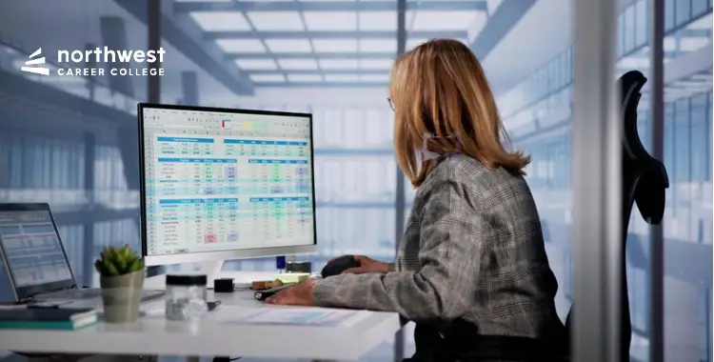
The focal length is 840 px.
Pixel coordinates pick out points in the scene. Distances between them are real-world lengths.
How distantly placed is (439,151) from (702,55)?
124 inches

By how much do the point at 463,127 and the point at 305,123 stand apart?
72cm

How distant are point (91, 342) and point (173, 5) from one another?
4.07m

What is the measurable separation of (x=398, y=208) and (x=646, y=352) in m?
1.63

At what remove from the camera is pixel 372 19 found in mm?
5172

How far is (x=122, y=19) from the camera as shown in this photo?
508 centimetres

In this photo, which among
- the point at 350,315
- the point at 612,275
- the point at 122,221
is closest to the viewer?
the point at 612,275

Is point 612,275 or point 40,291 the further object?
point 40,291

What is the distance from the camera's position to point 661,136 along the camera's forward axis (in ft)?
15.2

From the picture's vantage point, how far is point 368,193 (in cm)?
519

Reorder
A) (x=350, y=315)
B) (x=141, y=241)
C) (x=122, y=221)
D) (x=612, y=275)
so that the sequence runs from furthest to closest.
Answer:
1. (x=122, y=221)
2. (x=141, y=241)
3. (x=350, y=315)
4. (x=612, y=275)

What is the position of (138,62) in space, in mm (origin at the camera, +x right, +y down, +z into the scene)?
(-1333, -723, 5121)

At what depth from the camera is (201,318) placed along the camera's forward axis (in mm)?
1730

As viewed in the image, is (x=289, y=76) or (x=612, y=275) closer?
(x=612, y=275)

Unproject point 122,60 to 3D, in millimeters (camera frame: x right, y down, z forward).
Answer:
(-1422, -730, 5086)

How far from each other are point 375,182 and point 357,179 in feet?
0.39

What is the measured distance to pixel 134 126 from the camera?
16.9ft

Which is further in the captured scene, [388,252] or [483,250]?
[388,252]

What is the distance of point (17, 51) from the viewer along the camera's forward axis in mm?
4273

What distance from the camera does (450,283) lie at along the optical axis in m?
1.71

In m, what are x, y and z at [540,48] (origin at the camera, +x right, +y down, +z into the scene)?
(1.13, -0.82, 5.16)

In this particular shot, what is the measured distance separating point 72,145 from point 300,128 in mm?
2577

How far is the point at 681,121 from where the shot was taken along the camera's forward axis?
14.9 feet
